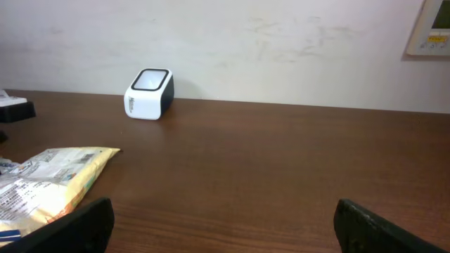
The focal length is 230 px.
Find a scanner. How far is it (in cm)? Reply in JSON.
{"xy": [150, 94], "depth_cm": 51.4}
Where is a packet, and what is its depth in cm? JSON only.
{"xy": [48, 175], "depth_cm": 31.6}
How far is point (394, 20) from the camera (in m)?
0.493
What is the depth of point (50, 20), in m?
0.599
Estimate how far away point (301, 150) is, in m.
0.434
